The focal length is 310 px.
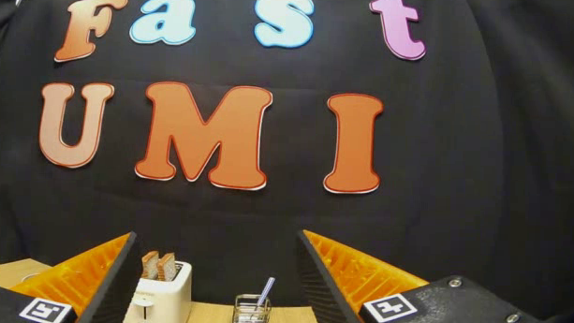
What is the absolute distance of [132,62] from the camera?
775 millimetres

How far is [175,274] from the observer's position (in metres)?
0.573

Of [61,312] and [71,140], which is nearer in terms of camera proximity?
[61,312]

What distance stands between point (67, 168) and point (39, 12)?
2.734 ft

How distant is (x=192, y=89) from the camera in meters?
0.758

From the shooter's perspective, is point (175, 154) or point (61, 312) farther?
point (175, 154)

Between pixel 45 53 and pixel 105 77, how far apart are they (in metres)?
0.350

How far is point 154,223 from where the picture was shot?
2.352 ft

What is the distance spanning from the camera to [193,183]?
0.731 meters

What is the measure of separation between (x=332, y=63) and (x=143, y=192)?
0.639 metres

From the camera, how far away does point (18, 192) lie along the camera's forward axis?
2.348ft

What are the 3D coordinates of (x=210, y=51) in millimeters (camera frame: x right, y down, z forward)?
(-207, -348, 783)

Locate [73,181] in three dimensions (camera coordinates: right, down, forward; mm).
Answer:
(-597, 91, 728)

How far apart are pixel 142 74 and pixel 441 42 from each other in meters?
0.943

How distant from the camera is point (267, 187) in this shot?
74.0 cm

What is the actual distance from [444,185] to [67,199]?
3.480 feet

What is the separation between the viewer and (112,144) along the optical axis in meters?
0.735

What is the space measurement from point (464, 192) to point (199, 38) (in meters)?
0.923

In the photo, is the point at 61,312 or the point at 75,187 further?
the point at 75,187

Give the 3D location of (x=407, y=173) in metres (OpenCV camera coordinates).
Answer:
(0.322, 0.047, 0.774)

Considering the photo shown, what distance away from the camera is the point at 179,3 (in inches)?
32.19
